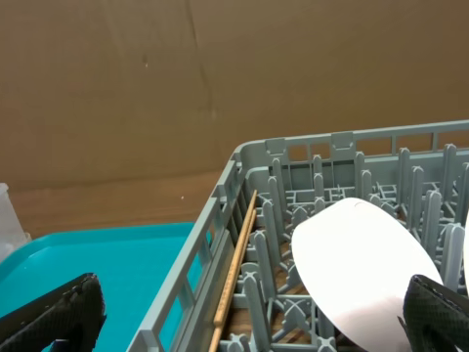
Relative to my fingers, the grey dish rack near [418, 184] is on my right.
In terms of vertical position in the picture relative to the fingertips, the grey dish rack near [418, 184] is further up.
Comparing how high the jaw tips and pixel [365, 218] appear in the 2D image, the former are lower.
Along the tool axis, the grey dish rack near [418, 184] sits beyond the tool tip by 0.249 m.
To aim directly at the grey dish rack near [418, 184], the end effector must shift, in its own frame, down.
